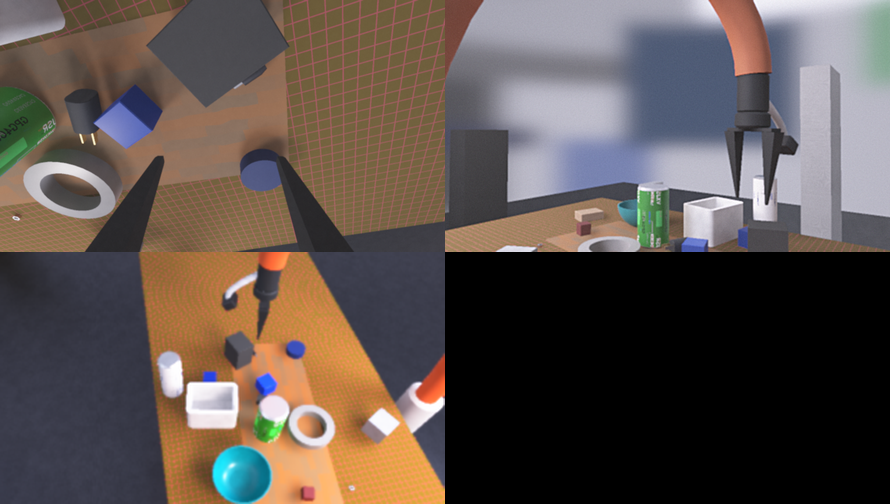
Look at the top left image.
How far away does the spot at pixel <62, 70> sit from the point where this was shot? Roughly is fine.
Roughly 21 centimetres.
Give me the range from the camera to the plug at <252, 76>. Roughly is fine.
20 centimetres from the camera.
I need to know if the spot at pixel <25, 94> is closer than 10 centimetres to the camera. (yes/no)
No.
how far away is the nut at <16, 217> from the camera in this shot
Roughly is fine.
34 centimetres from the camera.
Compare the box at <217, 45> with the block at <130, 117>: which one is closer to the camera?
The nearer one is the box.
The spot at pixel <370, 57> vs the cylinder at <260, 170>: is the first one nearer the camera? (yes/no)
Yes.
